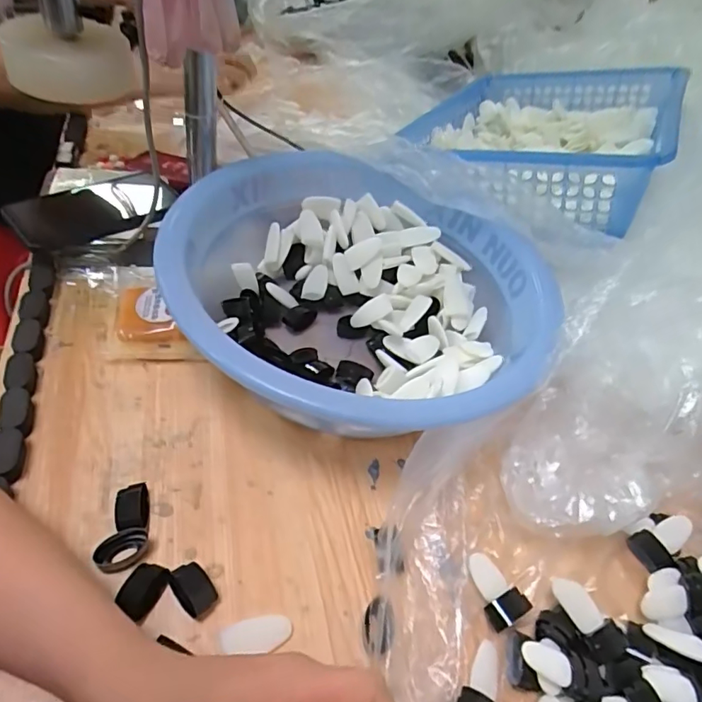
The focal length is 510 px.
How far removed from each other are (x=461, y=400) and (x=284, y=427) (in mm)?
163

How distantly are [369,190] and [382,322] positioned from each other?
16.3 cm

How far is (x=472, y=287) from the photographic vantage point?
543 millimetres

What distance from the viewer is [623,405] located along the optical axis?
0.394m

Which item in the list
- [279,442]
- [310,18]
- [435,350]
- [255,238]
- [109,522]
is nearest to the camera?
[109,522]

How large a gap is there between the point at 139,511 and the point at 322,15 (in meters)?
1.098

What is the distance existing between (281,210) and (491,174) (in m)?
0.230

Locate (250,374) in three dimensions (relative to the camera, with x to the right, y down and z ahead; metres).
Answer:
(-0.067, 0.016, 0.336)

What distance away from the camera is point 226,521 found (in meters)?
0.381

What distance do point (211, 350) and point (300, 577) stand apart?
174 millimetres

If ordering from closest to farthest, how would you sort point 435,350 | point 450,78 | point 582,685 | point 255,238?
point 582,685
point 435,350
point 255,238
point 450,78

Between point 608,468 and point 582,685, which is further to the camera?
point 608,468

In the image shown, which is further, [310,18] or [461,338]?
[310,18]

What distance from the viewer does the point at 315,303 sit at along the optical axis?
53.4 centimetres

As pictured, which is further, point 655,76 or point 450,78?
point 450,78

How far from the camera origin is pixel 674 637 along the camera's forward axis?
35.1 cm

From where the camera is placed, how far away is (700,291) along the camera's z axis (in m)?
0.467

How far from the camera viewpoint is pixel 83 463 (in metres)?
0.388

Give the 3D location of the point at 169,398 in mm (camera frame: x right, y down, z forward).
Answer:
(-157, 41, 441)

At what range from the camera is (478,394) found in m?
0.367

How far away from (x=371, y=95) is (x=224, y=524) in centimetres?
71.1

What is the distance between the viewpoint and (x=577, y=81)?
0.855m

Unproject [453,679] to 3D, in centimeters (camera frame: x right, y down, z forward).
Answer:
(6.6, 20.9, 32.4)
